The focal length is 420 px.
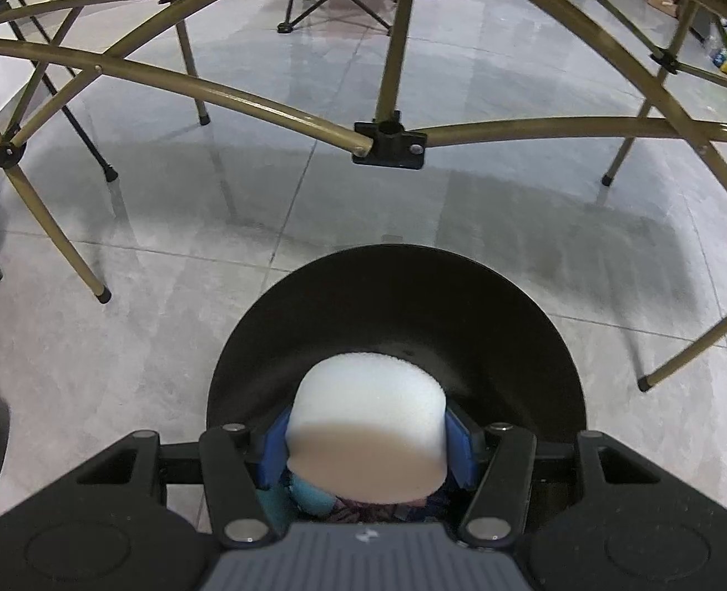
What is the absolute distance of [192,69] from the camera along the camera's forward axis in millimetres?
635

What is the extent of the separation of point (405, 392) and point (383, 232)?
50.9 centimetres

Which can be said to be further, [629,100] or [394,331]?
[629,100]

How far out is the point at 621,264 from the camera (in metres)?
0.605

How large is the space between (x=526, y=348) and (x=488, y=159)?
55.1cm

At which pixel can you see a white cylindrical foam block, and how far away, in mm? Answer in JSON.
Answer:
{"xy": [369, 425], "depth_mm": 116}

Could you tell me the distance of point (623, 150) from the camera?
0.623 metres

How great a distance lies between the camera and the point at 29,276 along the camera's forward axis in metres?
0.565

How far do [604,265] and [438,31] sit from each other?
2.758 feet

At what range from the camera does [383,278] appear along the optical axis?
278mm

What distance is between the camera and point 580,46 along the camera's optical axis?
1068 mm

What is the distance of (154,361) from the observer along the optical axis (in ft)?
1.648

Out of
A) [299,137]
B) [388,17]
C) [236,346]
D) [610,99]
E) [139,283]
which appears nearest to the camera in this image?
[236,346]

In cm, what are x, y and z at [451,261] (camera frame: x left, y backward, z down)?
(-5.7, -26.4, -2.2)

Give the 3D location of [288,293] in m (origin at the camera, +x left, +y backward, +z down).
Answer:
(0.047, -0.256, -0.002)

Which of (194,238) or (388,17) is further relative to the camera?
(388,17)

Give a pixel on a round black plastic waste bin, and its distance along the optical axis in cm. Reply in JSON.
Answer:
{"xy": [510, 325], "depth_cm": 26.4}

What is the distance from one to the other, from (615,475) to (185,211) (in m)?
0.684

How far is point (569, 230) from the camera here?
63.6 centimetres
